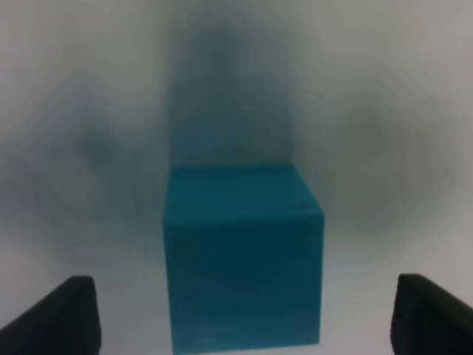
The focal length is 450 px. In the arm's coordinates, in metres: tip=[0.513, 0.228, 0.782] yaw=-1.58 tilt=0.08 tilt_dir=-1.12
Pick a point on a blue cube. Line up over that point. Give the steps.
Blue cube: pixel (244, 259)
Going straight down, the gripper lands at: (252, 289)
Offset right in the picture: about -0.003 m
Offset up in the picture: about 0.014 m
Picture right, in the arm's axes = (cos(yaw), sin(yaw)) = (cos(-1.58), sin(-1.58)) = (-0.009, -1.000)
Picture up, in the arm's axes = (-sin(yaw), cos(yaw)) = (1.000, -0.009)
Move = offset right * picture right + offset up * picture up = -0.003 * (-0.009, -1.000) + 0.014 * (1.000, -0.009) = (0.014, 0.003) m
Goal = tip + move = (0.513, 0.228) + (0.014, 0.003) = (0.527, 0.231) m
Distance to move = sqrt(0.014^2 + 0.003^2) = 0.014 m
Lined up before moving (within 0.02 m)? 0.014 < 0.02, so yes
